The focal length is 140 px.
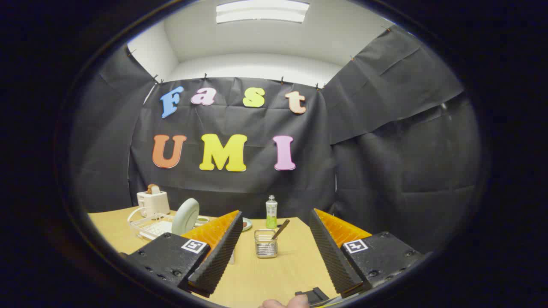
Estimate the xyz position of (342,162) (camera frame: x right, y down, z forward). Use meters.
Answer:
(0.485, 0.049, 0.954)

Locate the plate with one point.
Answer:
[186,216]

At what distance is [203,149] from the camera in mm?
931

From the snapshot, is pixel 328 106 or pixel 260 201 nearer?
pixel 260 201

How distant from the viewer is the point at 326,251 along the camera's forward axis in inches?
3.14

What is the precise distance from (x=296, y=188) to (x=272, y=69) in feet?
4.833

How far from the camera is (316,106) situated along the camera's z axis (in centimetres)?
118.6

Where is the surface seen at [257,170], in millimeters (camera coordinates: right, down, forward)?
(-142, 109, 973)

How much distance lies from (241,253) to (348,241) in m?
0.465

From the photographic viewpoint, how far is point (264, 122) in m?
1.088

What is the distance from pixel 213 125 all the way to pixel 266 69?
987mm

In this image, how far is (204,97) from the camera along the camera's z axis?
3.311ft

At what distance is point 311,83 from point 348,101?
65.7 cm

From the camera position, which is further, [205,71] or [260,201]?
[205,71]

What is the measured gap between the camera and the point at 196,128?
944 mm

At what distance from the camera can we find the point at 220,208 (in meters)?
0.846

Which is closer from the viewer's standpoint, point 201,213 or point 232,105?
point 201,213

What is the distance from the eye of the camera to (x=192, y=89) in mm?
993
